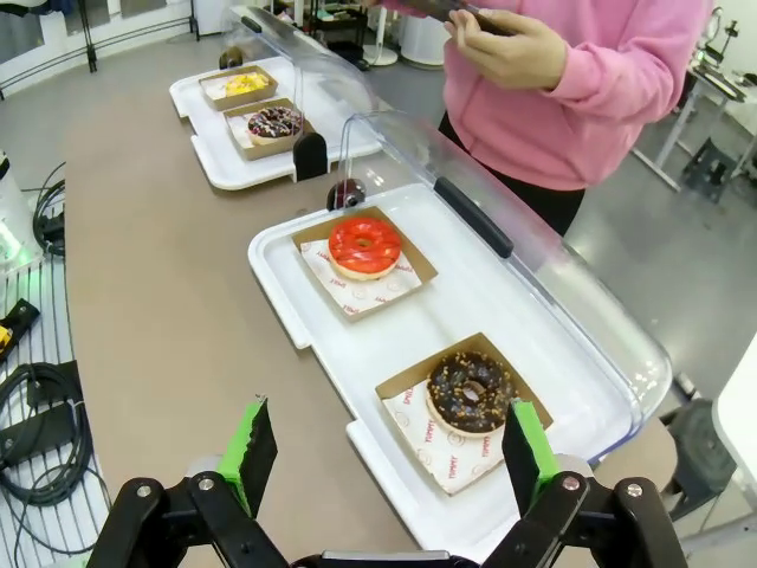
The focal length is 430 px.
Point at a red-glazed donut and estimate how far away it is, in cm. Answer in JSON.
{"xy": [363, 243], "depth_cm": 52.9}
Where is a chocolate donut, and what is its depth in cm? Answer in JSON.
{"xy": [471, 391], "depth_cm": 43.0}
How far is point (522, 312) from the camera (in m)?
0.529
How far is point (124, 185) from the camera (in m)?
0.613
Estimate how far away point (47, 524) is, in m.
0.403
